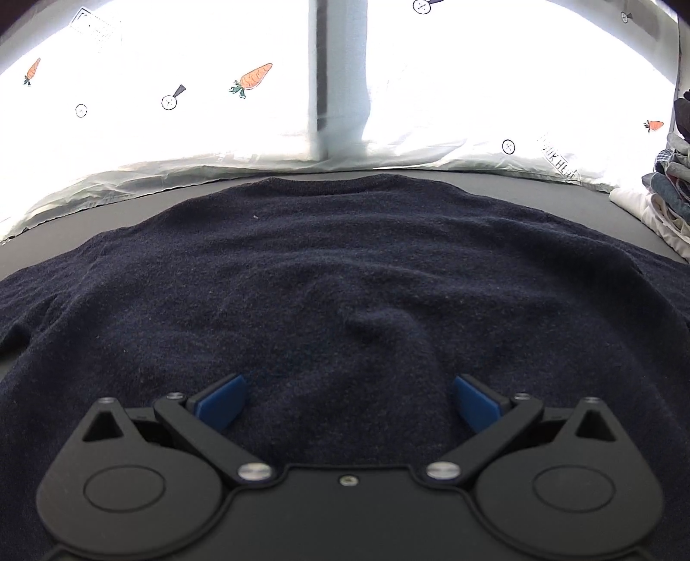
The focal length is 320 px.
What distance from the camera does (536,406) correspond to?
7.8 cm

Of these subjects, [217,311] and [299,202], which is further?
[299,202]

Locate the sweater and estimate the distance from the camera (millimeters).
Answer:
(346, 276), 206 millimeters

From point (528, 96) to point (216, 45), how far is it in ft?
1.695

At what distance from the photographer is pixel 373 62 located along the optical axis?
1.218ft

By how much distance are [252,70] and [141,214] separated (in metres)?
0.259

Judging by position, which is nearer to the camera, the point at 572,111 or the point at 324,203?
the point at 324,203

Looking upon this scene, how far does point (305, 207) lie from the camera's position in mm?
321

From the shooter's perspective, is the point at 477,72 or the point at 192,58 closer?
the point at 192,58

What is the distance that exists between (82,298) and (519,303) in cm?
31.9

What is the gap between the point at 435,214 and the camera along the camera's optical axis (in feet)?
1.014

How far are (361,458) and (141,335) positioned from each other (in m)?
0.150

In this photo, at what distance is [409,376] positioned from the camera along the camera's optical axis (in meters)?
0.141

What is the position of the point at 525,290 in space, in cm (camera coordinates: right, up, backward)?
(12.4, 0.7, -20.5)

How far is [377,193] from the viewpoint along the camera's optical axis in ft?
1.133

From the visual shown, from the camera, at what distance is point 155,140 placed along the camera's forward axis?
41.2 cm

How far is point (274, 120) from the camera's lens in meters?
0.418

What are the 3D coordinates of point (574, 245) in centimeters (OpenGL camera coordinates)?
(17.7, 4.3, -20.7)
